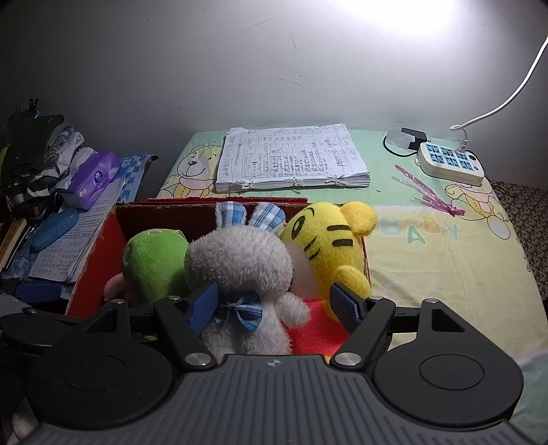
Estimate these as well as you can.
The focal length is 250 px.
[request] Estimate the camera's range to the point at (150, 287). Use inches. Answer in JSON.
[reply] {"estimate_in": 7.2}
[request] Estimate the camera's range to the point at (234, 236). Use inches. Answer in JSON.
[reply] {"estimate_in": 6.7}
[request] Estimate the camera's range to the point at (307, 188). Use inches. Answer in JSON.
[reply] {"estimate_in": 18.3}
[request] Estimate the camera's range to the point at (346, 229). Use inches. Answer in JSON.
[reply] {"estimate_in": 7.5}
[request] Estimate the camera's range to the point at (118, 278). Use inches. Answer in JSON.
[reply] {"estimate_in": 9.7}
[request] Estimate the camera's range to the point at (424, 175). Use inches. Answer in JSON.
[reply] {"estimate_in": 18.9}
